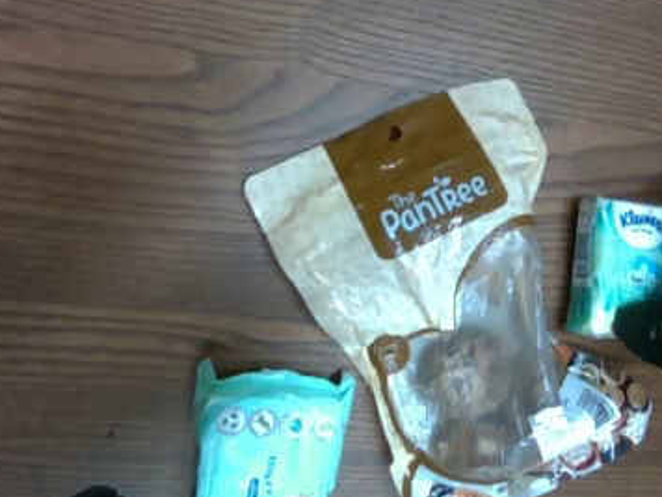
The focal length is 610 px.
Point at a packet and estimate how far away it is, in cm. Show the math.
Pixel: (623, 228)
Edges: (617, 312), (628, 201)
Size in the image = √((628 - 617)² + (312 - 201)²) = 112 px
Actual size ≈ 6.0 cm
Depth = focal length × actual size / size in the image = 610 × 6.0 / 112 = 32.7 cm
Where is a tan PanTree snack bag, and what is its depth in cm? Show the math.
Pixel: (395, 209)
Edges: (371, 121), (546, 471)
Size in the image = √((546 - 371)² + (471 - 121)²) = 391 px
Actual size ≈ 19.8 cm
Depth = focal length × actual size / size in the image = 610 × 19.8 / 391 = 30.9 cm
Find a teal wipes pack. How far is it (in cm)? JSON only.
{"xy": [272, 414], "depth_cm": 29.3}
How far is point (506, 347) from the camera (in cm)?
30.9
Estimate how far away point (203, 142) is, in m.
0.29
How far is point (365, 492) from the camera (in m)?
0.34
